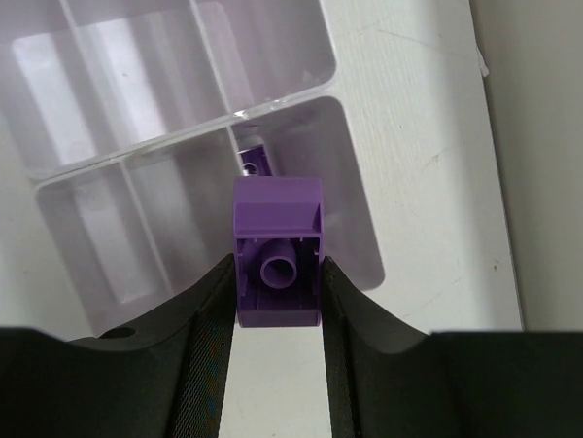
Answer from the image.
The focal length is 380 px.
Along the camera's viewing axis, the spot at pixel column 574, row 89 is 11.7 inches out.
Behind the spot at pixel column 365, row 248, at a greater camera distance, sits the spot at pixel column 417, row 146, by 5.8 inches.
In this image, the depth of the spot at pixel column 305, row 186 is roughly 5.4 inches.
For the spot at pixel column 186, row 164 versus the spot at pixel column 462, row 176, the deeper object is the spot at pixel column 462, row 176.
Looking through the camera, the spot at pixel column 257, row 31 is about 11.1 inches away.
The distance from the spot at pixel column 417, row 146 to the spot at pixel column 257, row 31 is 6.5 inches.
